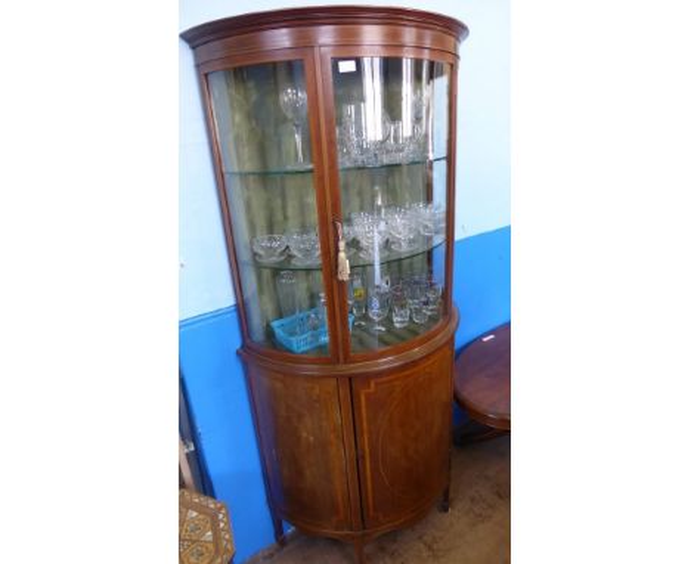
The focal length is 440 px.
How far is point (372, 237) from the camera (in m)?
1.374
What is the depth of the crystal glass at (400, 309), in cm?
150.9
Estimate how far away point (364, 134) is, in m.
1.250
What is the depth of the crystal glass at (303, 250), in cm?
131.5
